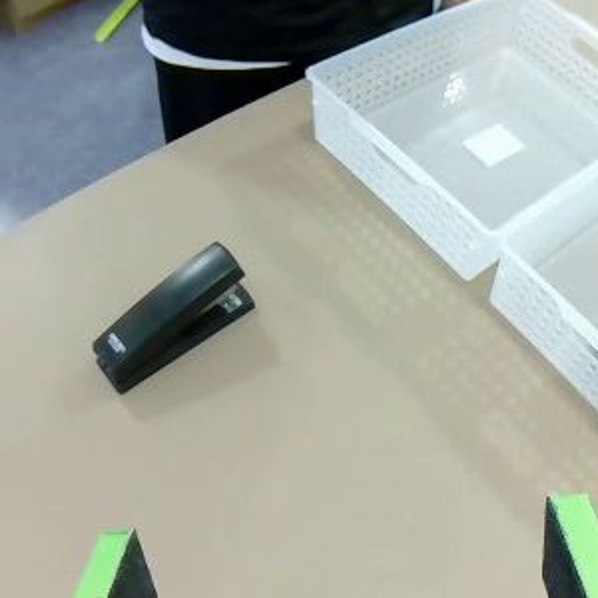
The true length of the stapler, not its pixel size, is 116 mm.
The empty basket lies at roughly 557 mm from the camera.
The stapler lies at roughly 474 mm from the camera.
